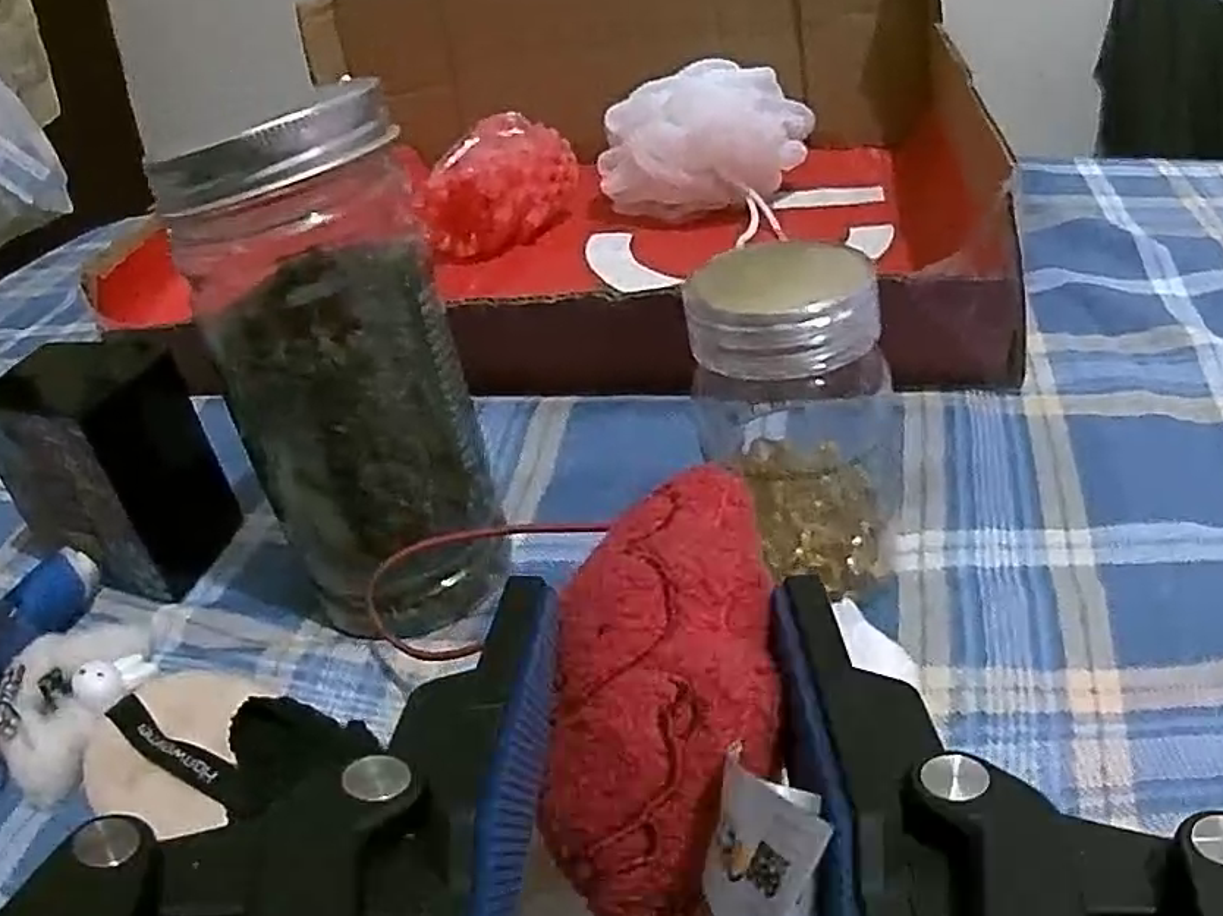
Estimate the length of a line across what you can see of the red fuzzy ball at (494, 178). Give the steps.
Physical size ≈ 6.0 cm
Opposite edges: (473, 128), (521, 243)
Apparent size = sqrt((521 - 473)^2 + (243 - 128)^2) = 125 px
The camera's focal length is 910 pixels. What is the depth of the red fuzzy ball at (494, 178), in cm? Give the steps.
Distance from the camera = focal length * physical size / apparent size = 910 * 6.0 / 125 = 43.7 cm
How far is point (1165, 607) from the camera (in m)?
0.182
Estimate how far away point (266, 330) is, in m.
0.176
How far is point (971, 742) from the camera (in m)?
0.164
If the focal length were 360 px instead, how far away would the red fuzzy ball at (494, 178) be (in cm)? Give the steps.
Distance from the camera = focal length * physical size / apparent size = 360 * 6.0 / 125 = 17.3 cm
